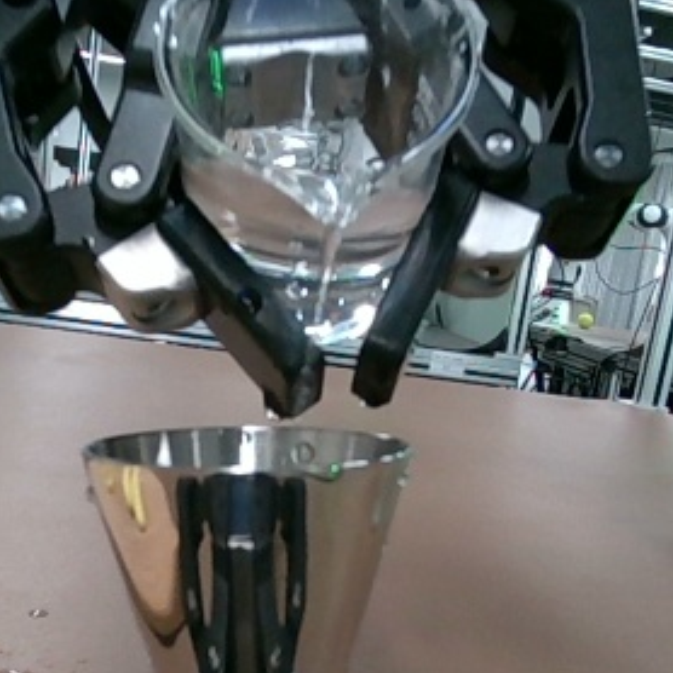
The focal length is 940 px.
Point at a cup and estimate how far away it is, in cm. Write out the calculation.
Location: (318, 68)
Edges: (157, 46), (435, 178)
Apparent span = √((435 - 157)² + (178 - 46)²) = 308 px
Actual span ≈ 6.2 cm
Depth = focal length × actual span / apparent span = 940 × 6.2 / 308 = 18.9 cm
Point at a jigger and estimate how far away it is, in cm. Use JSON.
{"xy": [248, 531], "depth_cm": 11.3}
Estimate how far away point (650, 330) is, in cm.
153.4
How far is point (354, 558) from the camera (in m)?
0.121
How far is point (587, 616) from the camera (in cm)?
50.2
